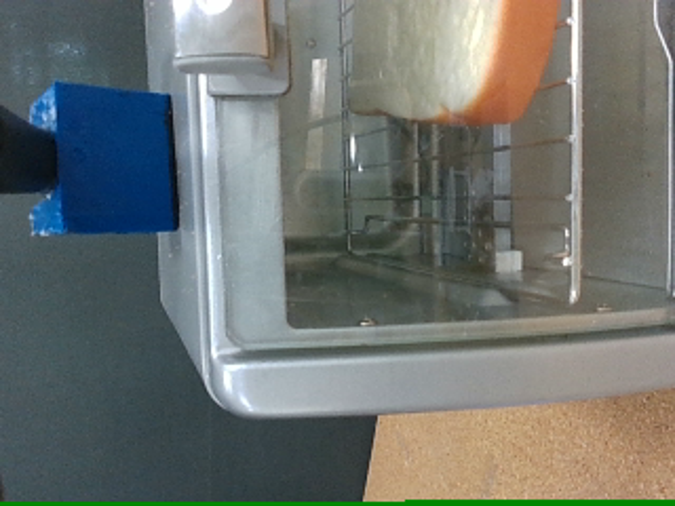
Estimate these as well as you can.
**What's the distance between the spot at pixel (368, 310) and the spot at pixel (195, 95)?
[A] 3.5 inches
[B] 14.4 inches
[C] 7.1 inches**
A

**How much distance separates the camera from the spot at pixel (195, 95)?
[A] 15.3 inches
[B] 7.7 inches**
B

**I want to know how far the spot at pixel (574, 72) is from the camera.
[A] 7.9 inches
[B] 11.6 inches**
A

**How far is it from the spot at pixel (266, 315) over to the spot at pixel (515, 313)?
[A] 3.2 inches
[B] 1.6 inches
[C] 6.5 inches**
A

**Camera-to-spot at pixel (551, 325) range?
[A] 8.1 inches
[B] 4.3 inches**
A

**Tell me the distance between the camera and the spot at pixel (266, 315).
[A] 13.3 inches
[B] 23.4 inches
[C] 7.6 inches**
C

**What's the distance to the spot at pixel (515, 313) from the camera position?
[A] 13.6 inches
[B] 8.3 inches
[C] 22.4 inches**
B

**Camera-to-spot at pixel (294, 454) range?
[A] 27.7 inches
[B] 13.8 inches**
A

